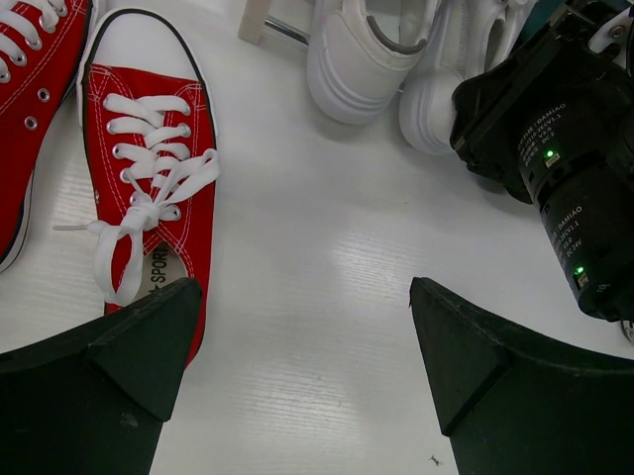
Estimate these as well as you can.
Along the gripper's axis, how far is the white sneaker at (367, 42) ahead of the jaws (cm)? 16.7 cm.
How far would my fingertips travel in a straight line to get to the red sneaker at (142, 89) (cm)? 18.2 cm.
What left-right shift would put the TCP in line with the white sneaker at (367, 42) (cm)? Right by 3.6 cm.
